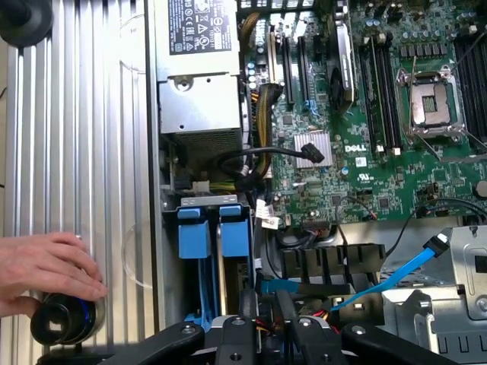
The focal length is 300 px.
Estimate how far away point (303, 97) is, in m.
0.392
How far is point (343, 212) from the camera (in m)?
0.374
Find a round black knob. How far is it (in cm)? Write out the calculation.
Pixel: (65, 319)
Endpoints: (34, 314), (95, 330)
Apparent span = √((95 - 34)² + (330 - 314)²) = 63 px
Physical span ≈ 7.1 cm
Distance = focal length · physical span / apparent span = 300 · 7.1 / 63 = 33.8 cm
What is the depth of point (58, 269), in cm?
33.9
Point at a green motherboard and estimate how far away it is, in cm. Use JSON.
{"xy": [394, 179], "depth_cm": 37.8}
